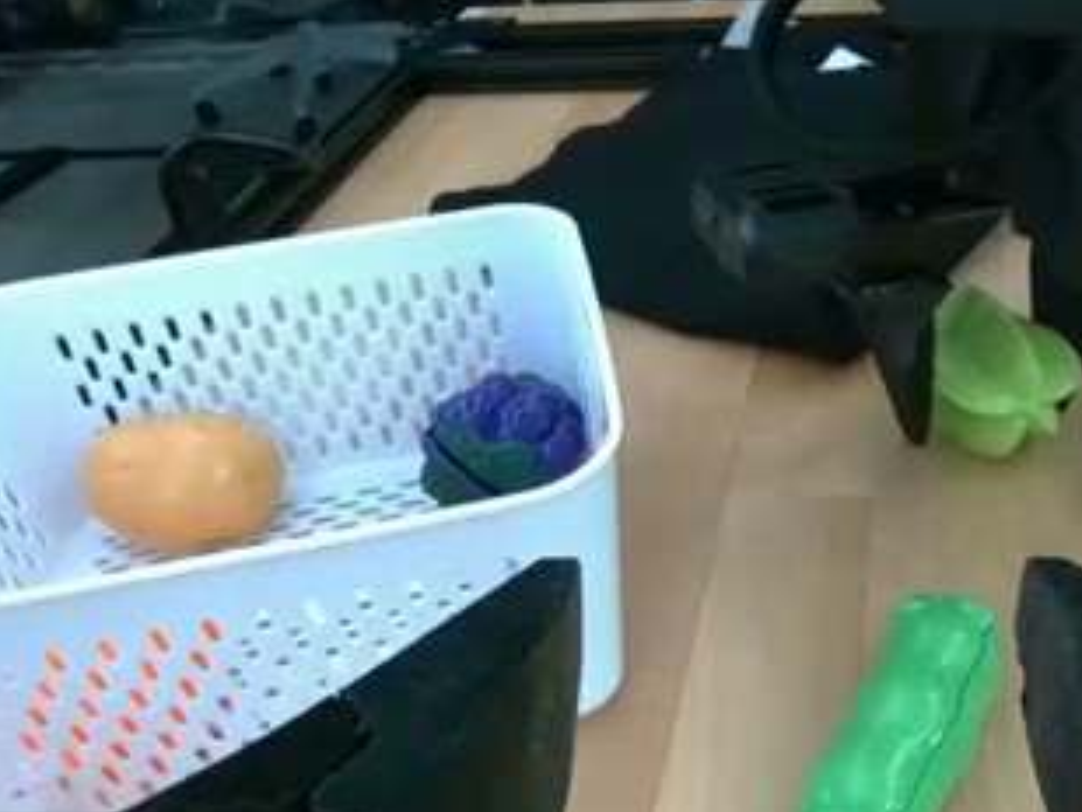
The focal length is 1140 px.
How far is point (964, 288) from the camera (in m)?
0.373
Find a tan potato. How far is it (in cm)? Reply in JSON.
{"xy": [180, 470], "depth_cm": 34.0}
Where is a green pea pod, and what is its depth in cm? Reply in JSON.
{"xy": [905, 747], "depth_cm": 25.0}
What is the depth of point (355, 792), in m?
0.062
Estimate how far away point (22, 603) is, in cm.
22.5
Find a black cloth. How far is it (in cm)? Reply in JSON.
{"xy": [614, 176], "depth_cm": 53.8}
